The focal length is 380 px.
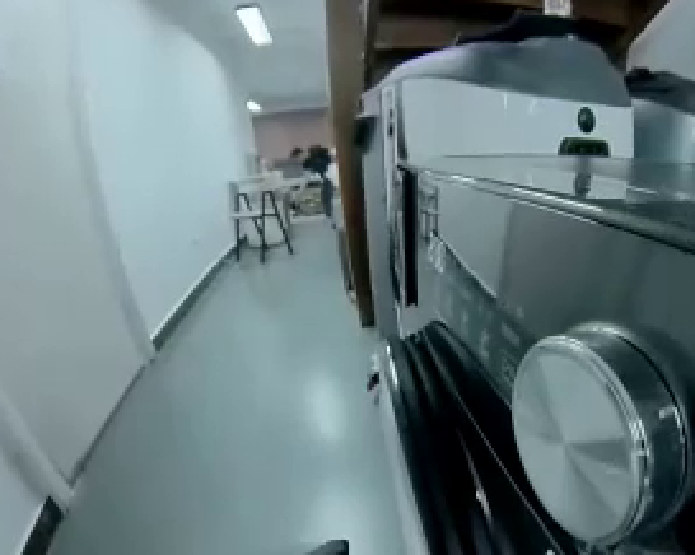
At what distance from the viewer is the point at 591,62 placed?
25.00 inches

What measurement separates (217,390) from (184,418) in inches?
7.87

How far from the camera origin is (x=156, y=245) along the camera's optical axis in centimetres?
253.3

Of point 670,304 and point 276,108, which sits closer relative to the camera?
point 670,304

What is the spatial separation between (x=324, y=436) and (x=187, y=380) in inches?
35.58

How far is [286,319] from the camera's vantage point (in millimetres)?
2342

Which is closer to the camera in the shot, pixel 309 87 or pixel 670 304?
pixel 670 304

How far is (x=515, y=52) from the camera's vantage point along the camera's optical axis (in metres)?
0.65

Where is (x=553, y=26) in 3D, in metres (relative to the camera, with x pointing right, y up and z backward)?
(0.368, 0.532, -0.659)

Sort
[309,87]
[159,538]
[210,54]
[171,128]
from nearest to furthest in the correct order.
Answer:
[159,538], [171,128], [210,54], [309,87]

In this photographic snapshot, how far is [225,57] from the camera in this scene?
4.05m

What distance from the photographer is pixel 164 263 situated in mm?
2592

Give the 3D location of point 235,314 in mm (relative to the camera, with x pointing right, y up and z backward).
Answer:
(-723, -222, -2580)

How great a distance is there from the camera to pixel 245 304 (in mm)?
2708

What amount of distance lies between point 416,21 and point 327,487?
175.7cm

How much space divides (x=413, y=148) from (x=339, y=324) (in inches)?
56.64

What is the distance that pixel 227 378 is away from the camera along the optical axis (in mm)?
1820

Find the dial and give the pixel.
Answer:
[604,434]
